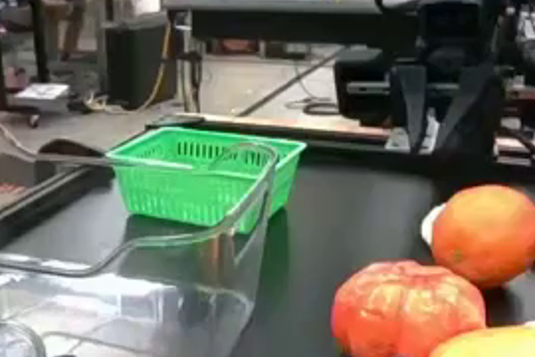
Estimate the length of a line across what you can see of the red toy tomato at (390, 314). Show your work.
Physical span: about 7.5 cm
Edges: (339, 341), (463, 277)
Span in the image = sqrt((463 - 339)^2 + (341 - 277)^2) = 140 px
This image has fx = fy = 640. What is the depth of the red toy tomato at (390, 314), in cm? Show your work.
Depth = focal length * physical span / span in the image = 640 * 7.5 / 140 = 34.3 cm
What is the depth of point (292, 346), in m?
0.397
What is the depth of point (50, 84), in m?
4.003
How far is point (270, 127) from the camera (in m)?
0.817
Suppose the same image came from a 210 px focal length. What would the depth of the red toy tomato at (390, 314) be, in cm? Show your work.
Depth = focal length * physical span / span in the image = 210 * 7.5 / 140 = 11.2 cm
